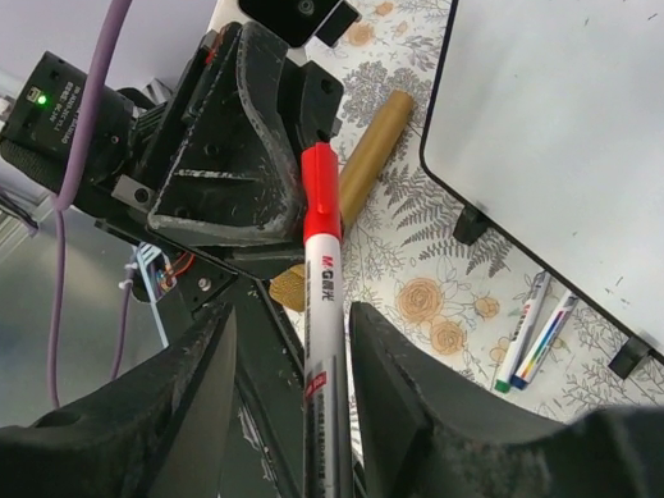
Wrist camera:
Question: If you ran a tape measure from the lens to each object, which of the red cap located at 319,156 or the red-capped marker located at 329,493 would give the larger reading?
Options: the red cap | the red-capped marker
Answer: the red cap

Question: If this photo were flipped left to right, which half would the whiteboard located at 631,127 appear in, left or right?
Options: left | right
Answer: left

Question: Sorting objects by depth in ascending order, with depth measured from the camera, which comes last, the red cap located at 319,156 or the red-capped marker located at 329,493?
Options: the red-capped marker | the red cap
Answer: the red cap

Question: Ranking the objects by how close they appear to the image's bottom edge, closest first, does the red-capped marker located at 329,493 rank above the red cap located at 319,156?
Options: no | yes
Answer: yes

